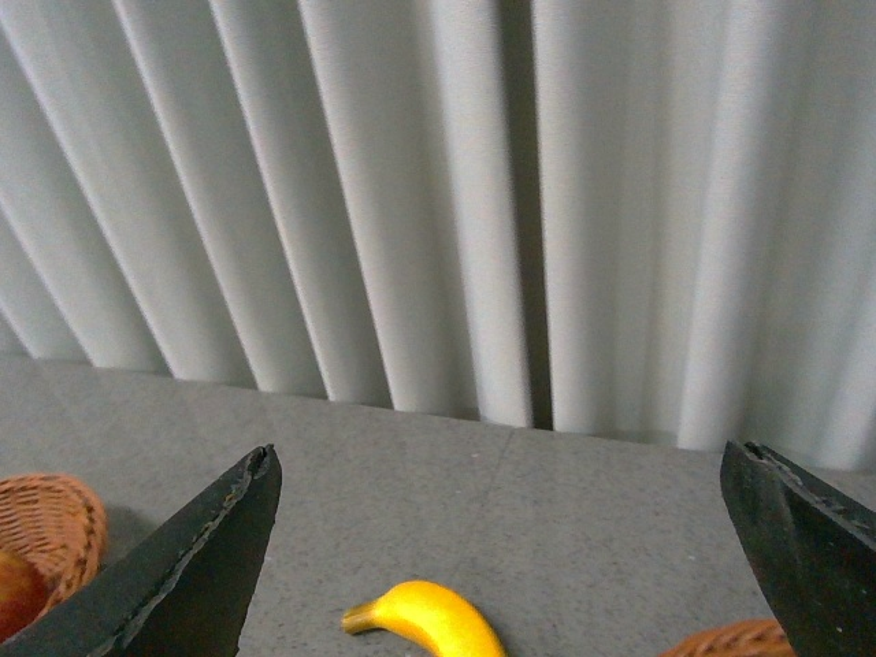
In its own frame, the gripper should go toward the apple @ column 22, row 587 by 12 in left and 11 in down.
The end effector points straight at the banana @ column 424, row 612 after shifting 1 in left and 10 in down.
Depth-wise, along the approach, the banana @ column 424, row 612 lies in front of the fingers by 5 in.
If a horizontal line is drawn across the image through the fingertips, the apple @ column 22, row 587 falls below it.
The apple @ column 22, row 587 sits 15 in from the camera.
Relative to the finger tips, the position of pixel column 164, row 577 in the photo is lower.
